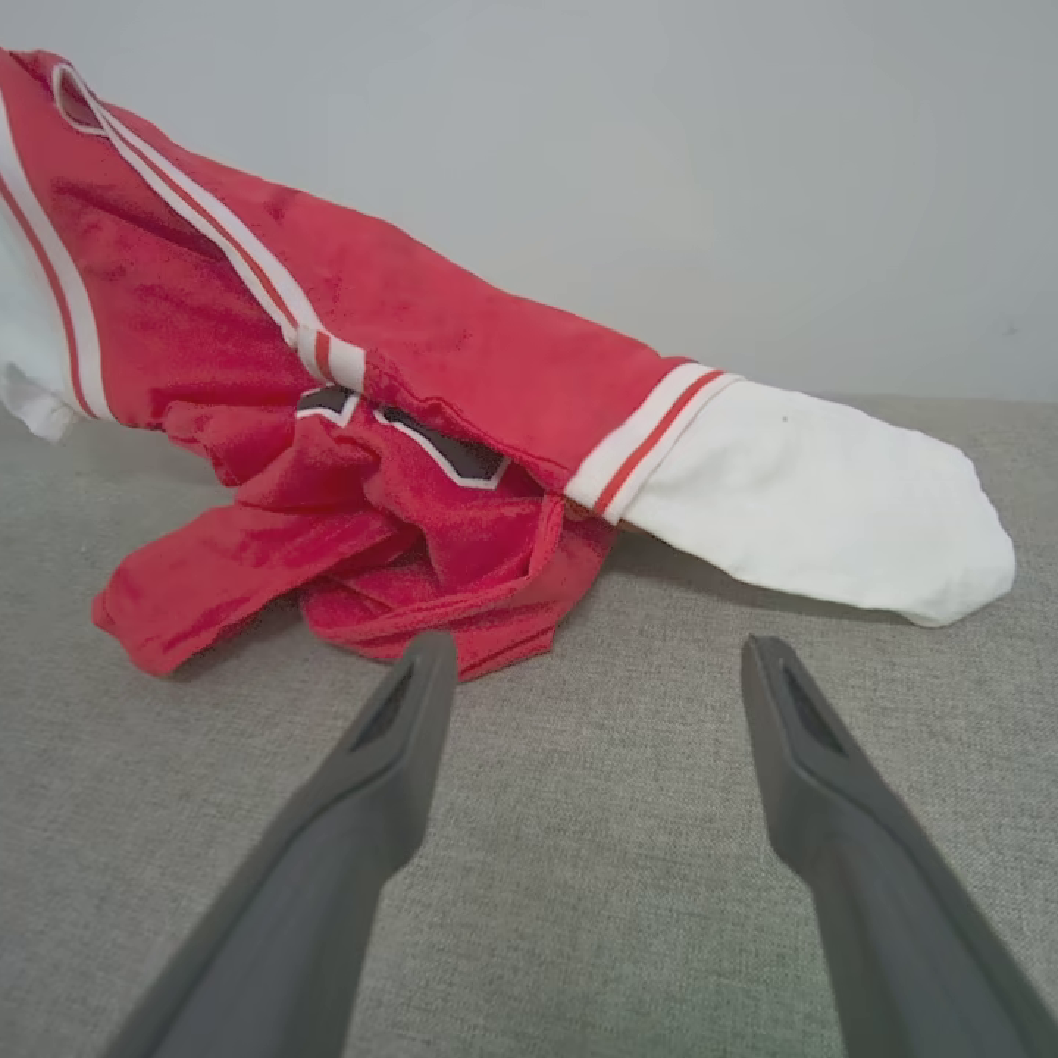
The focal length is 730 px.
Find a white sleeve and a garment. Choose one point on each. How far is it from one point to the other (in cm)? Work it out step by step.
White sleeve: at (803, 494), depth ≈ 22.8 cm
Garment: at (175, 299), depth ≈ 25.7 cm
Gap in the image plane ≈ 22.5 cm
Depth gap = 25.7 - 22.8 = 2.9 cm
Straight-line distance = √(gap in the image plane² + depth gap²) = √(22.5² + 2.9²) = 22.7 cm
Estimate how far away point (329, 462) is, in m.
0.220
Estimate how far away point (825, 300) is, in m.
0.520
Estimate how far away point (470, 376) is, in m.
0.227
